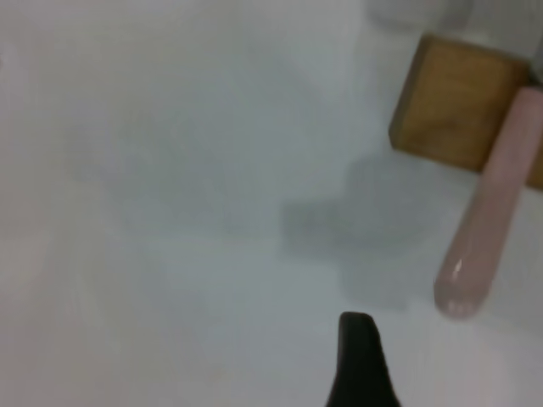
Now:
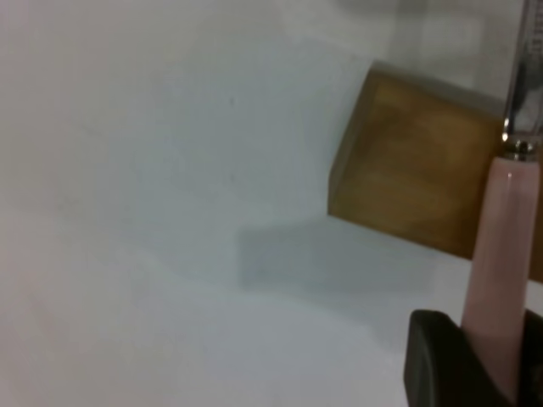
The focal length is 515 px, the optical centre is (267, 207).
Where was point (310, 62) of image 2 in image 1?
[361, 35]
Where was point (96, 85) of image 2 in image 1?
[187, 64]
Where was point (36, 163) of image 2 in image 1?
[136, 131]
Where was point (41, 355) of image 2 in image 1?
[135, 299]
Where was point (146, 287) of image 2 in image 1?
[224, 235]
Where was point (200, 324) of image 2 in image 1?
[270, 267]
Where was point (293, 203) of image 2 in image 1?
[348, 156]
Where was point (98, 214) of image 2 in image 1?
[186, 172]
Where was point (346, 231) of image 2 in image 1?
[394, 178]
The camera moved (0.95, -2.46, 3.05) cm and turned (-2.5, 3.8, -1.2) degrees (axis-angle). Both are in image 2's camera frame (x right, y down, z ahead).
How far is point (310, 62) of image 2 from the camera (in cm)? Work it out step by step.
In image 1: (361, 35)
Lens distortion: small
With the camera's turn undone = (361, 35) rotated by (2.5, -3.8, 1.2) degrees = (331, 13)
Disparity in y = 13 - 62 = -49 px
Pixels from centre = 13 - 207 = -194 px
Depth = (focal length · move down - pixels from centre · move ahead) / disparity = (515 · (-2.46) - (-194) · 3.05) / (-49) = (-1266.9 - (-591.7)) / (-49) = -675.2 / (-49) = 13.8 cm
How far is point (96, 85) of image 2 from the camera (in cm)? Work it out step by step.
In image 1: (187, 64)
Lens distortion: small
With the camera's turn undone = (187, 64) rotated by (2.5, -3.8, 1.2) degrees = (154, 35)
Disparity in x = 154 - 96 = 58 px
Pixels from centre = 154 - 267 = -113 px
Depth = (focal length · move right - pixels from centre · move ahead) / disparity = (515 · 0.95 - (-113) · 3.05) / 58 = (489.25 - (-344.65)) / 58 = 833.9 / 58 = 14.4 cm
